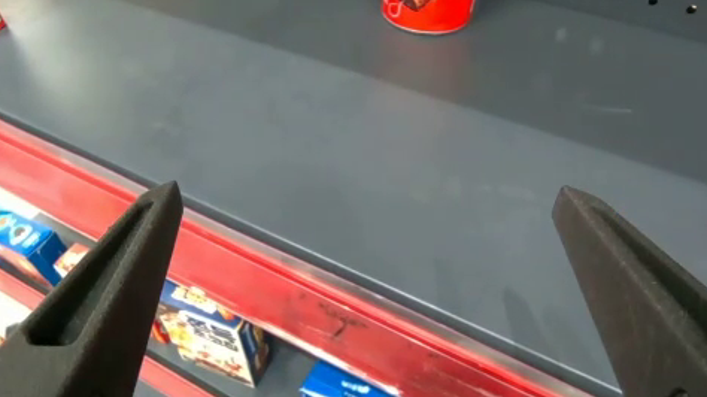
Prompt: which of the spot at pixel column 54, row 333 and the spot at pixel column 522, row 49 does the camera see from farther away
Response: the spot at pixel column 522, row 49

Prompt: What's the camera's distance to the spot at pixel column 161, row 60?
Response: approx. 0.320 m

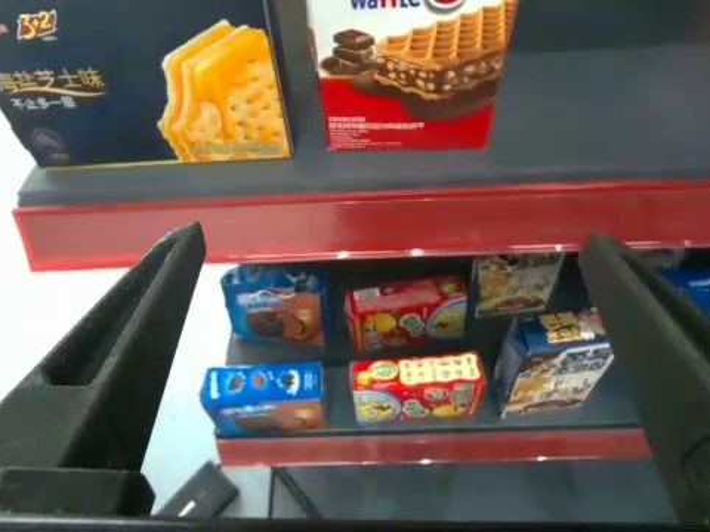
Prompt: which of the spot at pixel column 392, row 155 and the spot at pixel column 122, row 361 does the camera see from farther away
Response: the spot at pixel column 392, row 155

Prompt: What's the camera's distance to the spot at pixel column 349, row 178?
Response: approx. 0.276 m

